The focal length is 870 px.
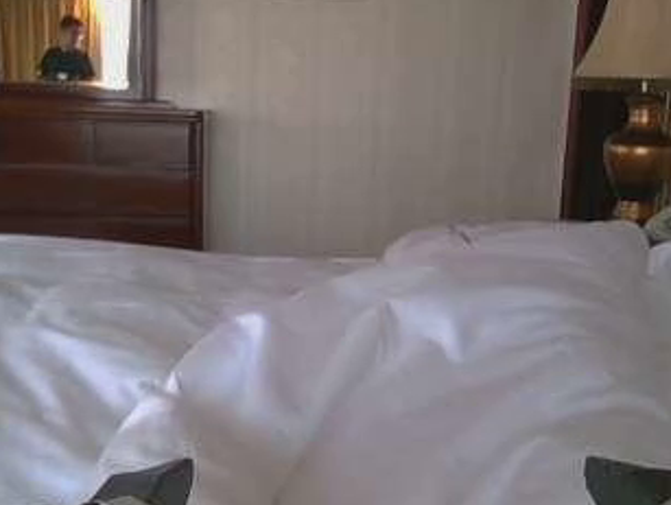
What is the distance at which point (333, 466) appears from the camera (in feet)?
1.674

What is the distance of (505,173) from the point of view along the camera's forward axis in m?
3.797

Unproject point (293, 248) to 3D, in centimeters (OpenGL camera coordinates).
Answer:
(-18.2, 1.7, -378.4)

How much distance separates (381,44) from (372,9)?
0.482ft

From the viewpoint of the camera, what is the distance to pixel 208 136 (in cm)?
367.9

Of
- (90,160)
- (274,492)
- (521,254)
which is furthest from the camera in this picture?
(90,160)

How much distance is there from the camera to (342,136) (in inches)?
146.50

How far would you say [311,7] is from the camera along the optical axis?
142.56 inches

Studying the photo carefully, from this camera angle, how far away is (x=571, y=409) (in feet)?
2.089

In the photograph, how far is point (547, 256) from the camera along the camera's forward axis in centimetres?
95.3

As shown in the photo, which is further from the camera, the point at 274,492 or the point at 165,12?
the point at 165,12

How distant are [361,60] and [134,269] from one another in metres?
2.353

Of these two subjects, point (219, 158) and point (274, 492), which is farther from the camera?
point (219, 158)

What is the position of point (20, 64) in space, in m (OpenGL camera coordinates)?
(-1.281, 0.764, -3.538)

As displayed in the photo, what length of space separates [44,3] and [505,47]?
191.2 cm

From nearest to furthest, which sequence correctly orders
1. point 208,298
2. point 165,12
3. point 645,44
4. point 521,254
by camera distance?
point 521,254 < point 208,298 < point 645,44 < point 165,12

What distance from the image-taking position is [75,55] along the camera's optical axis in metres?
3.554

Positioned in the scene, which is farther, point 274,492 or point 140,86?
point 140,86

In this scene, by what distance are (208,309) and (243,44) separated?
2.541 m

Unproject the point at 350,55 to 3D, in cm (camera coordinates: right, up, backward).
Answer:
(6.4, 82.8, -366.6)

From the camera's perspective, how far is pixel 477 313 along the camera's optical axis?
0.724 metres

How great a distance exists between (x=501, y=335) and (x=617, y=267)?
449 mm

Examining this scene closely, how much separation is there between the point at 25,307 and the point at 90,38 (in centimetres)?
255.0
